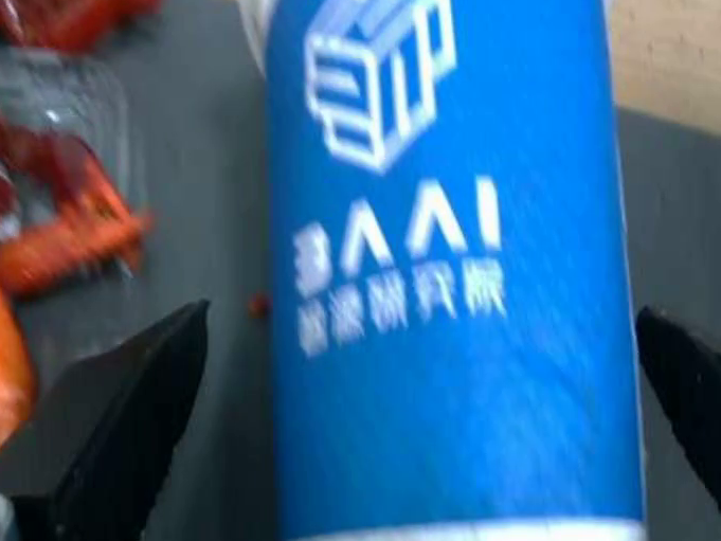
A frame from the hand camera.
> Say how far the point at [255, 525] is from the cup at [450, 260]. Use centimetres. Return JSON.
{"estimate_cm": 7.4}
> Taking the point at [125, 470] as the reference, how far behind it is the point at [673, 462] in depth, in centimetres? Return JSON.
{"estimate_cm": 4.5}
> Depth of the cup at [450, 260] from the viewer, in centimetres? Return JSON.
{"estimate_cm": 7.7}
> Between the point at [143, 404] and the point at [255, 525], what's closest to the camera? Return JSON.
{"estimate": "point at [143, 404]"}
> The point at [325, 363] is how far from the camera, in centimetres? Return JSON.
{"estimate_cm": 8.2}
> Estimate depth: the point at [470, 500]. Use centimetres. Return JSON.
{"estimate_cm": 6.9}
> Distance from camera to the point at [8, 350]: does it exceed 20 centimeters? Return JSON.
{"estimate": false}
